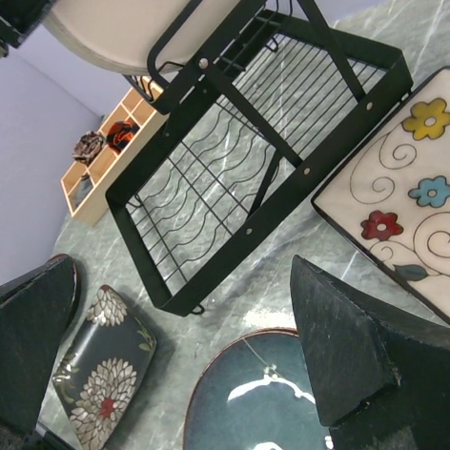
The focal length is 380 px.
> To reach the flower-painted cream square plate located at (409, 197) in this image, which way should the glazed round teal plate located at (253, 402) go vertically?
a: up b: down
a
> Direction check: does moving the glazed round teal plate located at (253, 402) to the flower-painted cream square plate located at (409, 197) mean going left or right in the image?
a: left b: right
b
